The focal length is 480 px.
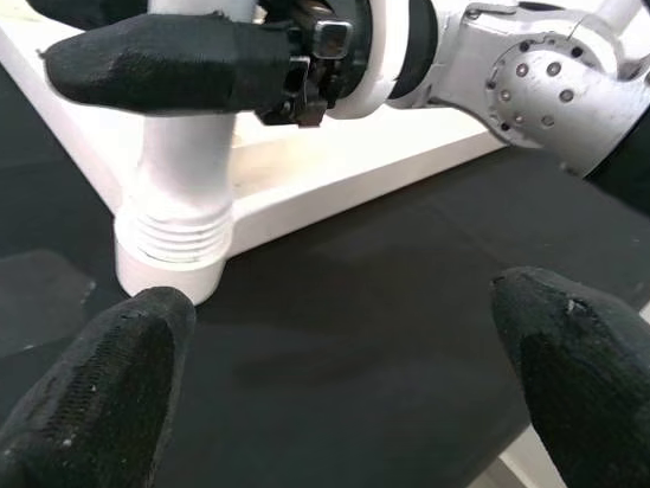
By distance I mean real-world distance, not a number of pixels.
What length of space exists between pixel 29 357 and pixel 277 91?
0.148 meters

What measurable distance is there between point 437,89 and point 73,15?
0.486 feet

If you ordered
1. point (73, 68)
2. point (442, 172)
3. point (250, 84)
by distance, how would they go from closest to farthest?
point (73, 68), point (250, 84), point (442, 172)

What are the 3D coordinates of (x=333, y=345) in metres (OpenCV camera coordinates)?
(0.004, 0.052, 0.247)

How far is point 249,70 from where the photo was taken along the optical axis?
134 millimetres

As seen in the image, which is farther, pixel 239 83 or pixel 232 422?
pixel 232 422

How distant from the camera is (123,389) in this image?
69 millimetres

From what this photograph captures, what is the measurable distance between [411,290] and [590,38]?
158mm

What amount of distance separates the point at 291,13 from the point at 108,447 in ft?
0.451

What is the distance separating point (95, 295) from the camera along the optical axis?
22.1cm

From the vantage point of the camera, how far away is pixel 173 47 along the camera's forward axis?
0.379 ft

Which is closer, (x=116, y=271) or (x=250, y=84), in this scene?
(x=250, y=84)

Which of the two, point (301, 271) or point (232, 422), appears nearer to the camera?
point (232, 422)

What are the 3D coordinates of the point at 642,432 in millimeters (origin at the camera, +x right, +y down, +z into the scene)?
(40, 24, 62)

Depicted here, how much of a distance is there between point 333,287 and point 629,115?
15.9 centimetres

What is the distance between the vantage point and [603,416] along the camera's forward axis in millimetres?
68

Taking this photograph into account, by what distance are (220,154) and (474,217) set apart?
236mm

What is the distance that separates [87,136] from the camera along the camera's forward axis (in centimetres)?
25.7

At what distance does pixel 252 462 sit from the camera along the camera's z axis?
0.195m

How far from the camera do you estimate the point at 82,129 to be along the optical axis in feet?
0.852

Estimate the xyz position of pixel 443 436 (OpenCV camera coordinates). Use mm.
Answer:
(57, 92, 234)

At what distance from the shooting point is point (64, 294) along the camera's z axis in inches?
8.55

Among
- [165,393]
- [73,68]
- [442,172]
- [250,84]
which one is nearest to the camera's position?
[165,393]
